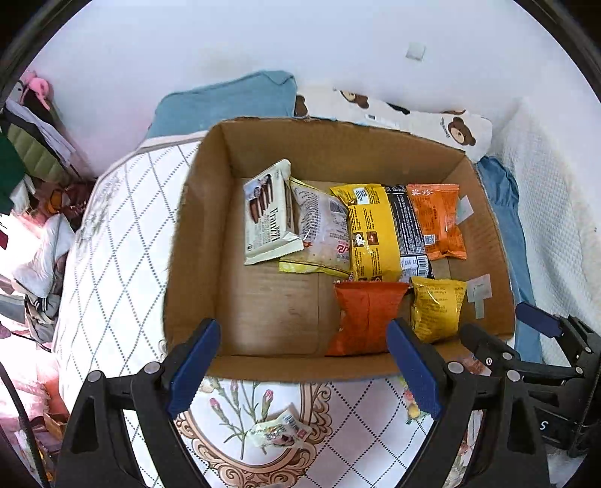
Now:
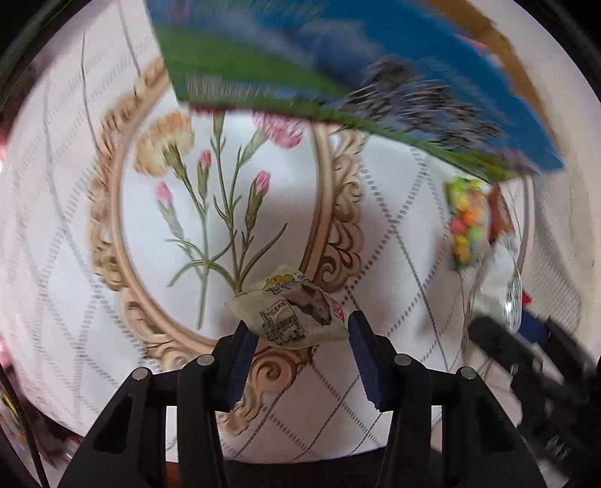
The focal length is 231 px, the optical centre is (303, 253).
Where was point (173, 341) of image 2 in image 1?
[225, 463]
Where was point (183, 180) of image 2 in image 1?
[223, 395]
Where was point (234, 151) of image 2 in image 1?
[251, 383]
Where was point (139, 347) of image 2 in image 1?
[205, 463]
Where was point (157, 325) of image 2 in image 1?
[215, 455]
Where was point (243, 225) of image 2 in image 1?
[260, 417]
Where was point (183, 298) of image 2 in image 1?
[231, 448]
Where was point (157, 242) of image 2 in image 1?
[215, 424]
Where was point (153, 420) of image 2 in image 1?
on the gripper
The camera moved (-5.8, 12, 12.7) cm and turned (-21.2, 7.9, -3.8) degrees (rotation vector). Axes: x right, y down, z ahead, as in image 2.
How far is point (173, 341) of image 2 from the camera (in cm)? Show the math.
Same point in image 1: (225, 463)
Lens distortion: too large to triangulate
Depth by eye ≈ 12.5 cm
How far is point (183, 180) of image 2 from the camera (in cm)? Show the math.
Same point in image 1: (223, 395)
Lens distortion: too large to triangulate
Depth by eye ≈ 12.9 cm
